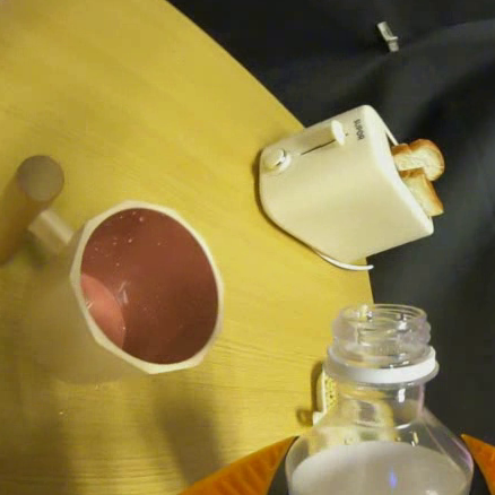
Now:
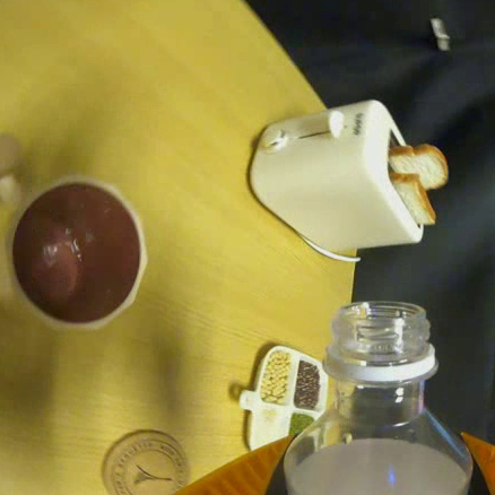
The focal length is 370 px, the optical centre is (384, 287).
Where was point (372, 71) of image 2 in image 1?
[334, 83]
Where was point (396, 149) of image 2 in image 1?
[394, 149]
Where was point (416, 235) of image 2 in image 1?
[429, 227]
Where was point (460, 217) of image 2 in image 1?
[455, 204]
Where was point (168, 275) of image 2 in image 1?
hidden
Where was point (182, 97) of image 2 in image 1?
[175, 131]
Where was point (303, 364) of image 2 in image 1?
hidden
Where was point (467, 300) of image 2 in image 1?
[485, 280]
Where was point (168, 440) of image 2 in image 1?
hidden
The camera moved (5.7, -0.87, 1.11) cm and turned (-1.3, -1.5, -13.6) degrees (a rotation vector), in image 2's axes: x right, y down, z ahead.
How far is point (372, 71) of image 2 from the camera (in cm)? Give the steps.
Match in image 1: (334, 83)
Lens distortion: too large to triangulate
Depth by eye ~ 89.7 cm
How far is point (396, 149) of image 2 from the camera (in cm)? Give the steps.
Match in image 1: (394, 149)
Lens distortion: too large to triangulate
Depth by eye ~ 42.2 cm
